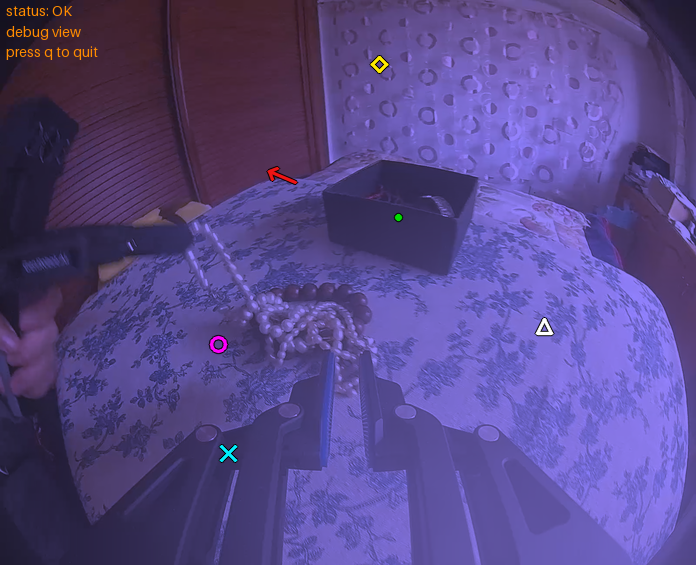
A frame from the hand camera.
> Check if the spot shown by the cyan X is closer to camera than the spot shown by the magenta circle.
Yep
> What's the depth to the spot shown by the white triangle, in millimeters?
172 millimeters
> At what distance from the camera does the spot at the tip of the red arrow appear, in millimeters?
1099 millimeters
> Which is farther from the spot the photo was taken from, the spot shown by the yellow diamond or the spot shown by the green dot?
The spot shown by the yellow diamond
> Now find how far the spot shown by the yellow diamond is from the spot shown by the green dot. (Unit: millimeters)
2163 millimeters
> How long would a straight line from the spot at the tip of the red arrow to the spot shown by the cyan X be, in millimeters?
1239 millimeters
